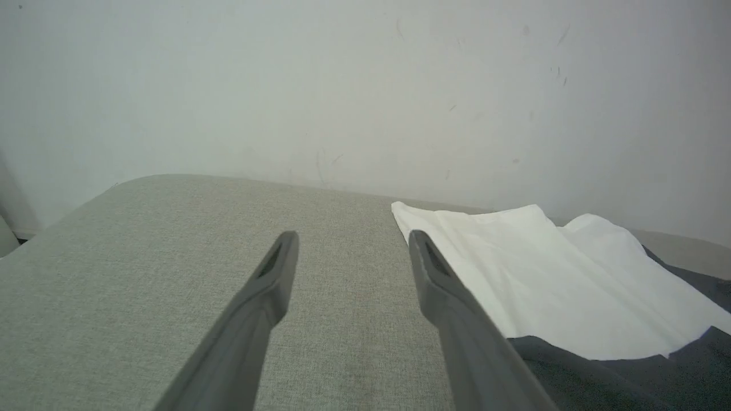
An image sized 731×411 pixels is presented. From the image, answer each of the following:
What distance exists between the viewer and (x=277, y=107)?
51.9 cm

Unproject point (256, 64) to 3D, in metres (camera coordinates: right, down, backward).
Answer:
(-0.183, -0.232, -0.482)

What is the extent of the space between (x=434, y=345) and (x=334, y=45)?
17.82 inches

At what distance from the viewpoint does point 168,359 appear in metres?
0.186

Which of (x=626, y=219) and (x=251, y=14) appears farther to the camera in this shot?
(x=626, y=219)

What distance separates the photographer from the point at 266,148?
1.851 ft

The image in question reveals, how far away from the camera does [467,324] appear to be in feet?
0.214

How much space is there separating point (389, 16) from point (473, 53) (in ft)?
0.489

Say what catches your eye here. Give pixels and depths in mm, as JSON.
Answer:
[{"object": "garment", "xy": [548, 279], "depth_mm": 290}]

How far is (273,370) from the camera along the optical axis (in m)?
0.186

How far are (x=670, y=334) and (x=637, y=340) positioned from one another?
44mm

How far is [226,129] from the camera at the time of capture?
1.790 ft

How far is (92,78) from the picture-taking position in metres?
0.502

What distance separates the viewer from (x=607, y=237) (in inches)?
14.69

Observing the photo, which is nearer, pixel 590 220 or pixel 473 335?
pixel 473 335

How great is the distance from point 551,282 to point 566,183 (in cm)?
38.6

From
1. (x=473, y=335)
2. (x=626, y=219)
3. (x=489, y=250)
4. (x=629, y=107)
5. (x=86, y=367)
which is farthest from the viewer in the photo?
(x=626, y=219)

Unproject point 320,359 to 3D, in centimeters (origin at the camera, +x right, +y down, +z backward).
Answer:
(-2.9, 11.2, -19.5)
